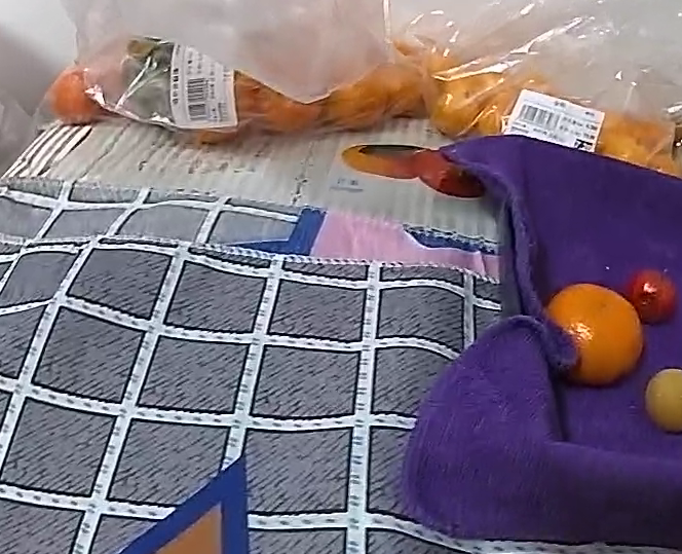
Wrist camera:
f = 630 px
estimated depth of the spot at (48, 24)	45.5 centimetres
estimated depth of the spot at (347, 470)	19.1 centimetres
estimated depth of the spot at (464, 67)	38.7 centimetres
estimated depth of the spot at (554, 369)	20.8 centimetres
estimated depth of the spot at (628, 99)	36.7 centimetres
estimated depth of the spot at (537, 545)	18.1 centimetres
